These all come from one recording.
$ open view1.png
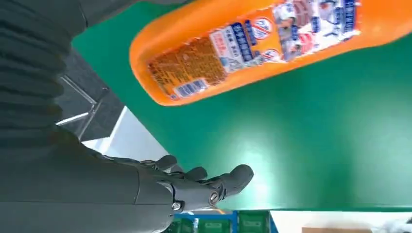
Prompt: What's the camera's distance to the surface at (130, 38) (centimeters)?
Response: 23.3 cm

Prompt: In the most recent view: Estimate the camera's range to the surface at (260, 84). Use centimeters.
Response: 24.9 cm

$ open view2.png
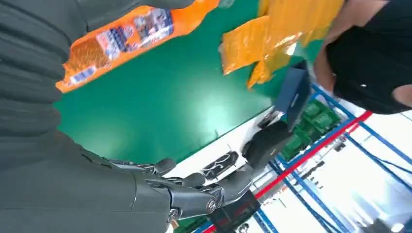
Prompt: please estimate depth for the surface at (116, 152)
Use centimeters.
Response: 53.0 cm

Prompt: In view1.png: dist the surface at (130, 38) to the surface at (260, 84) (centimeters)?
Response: 15.8 cm

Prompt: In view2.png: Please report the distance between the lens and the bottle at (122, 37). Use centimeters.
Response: 26.6 cm

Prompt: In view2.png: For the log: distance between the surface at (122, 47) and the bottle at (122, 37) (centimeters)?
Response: 1.5 cm

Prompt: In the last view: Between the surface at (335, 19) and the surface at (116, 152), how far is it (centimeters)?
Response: 72.2 cm

